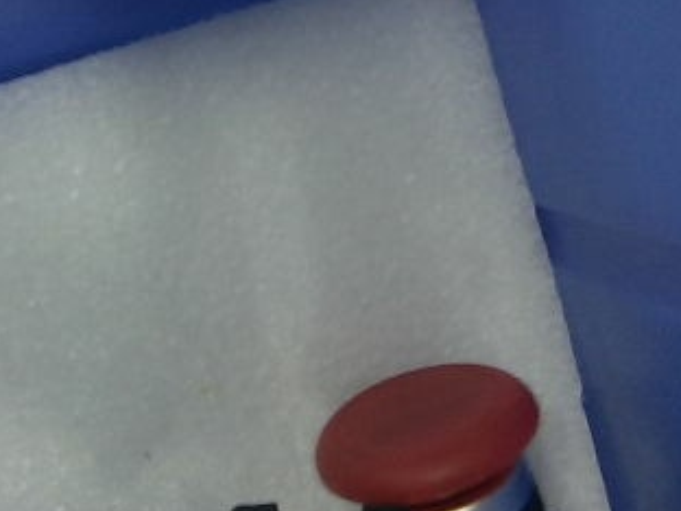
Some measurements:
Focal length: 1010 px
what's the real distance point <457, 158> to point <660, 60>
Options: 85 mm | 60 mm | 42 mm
60 mm
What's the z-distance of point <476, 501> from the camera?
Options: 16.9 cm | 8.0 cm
16.9 cm
